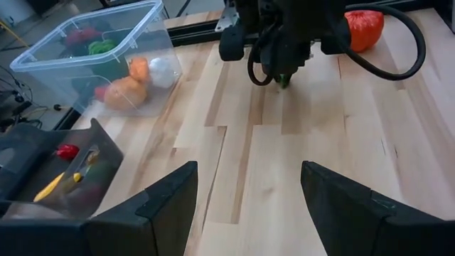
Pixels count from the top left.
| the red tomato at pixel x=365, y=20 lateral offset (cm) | 21 to the right |
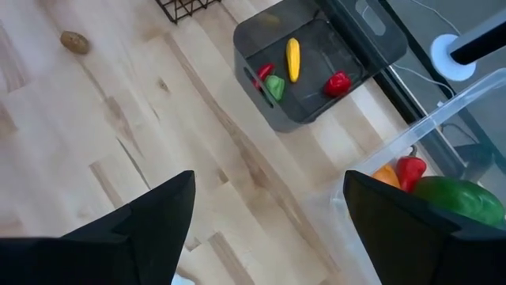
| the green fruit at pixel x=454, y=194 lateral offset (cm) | 20 to the right |
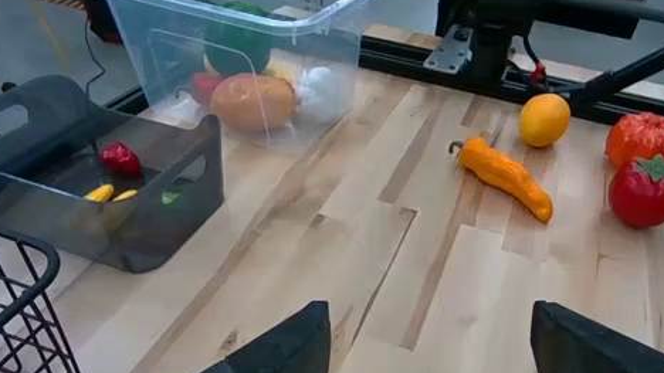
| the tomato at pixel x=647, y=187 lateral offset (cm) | 23 to the right |
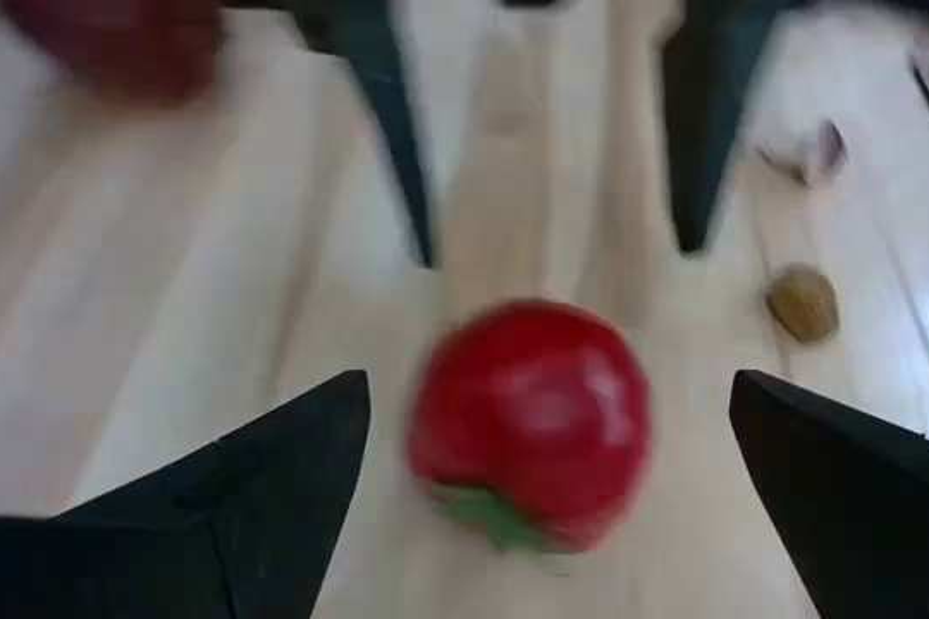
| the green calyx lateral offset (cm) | 2 to the left |
